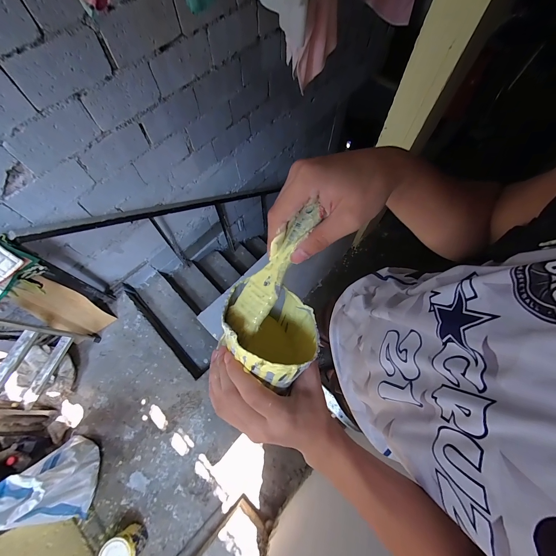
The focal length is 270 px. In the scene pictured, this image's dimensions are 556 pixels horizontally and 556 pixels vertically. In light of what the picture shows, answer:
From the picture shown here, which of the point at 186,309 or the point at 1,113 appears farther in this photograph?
the point at 186,309

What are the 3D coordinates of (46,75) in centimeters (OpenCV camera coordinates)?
(-96.4, -84.3, 111.8)

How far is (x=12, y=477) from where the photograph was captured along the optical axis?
123.0 cm

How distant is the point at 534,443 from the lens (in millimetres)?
172

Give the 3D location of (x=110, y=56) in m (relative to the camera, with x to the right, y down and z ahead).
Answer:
(-0.767, -1.011, 1.225)

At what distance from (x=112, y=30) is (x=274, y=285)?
1.595 m

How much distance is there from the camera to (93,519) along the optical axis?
159.4 centimetres

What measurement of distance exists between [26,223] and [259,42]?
1.795m

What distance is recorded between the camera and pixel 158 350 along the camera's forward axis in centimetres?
199.8

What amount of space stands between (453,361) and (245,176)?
2550 mm

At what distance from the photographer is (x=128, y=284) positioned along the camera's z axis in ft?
7.386

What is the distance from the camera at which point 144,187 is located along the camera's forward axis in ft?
6.021

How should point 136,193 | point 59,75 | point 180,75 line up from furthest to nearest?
point 136,193 → point 180,75 → point 59,75

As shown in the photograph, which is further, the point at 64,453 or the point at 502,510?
the point at 64,453

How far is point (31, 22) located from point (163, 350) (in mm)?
1798

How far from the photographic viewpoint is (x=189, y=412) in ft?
6.089

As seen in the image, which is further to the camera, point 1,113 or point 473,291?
point 1,113

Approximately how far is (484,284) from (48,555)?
2.165m

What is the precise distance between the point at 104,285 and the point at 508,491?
2406 millimetres

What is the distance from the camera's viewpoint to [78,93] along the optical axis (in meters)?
1.235

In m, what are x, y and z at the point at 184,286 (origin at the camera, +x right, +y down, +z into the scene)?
(-0.889, 0.084, 2.561)

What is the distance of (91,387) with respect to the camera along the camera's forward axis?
189.5 cm

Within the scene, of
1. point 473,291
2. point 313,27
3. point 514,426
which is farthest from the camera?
point 313,27
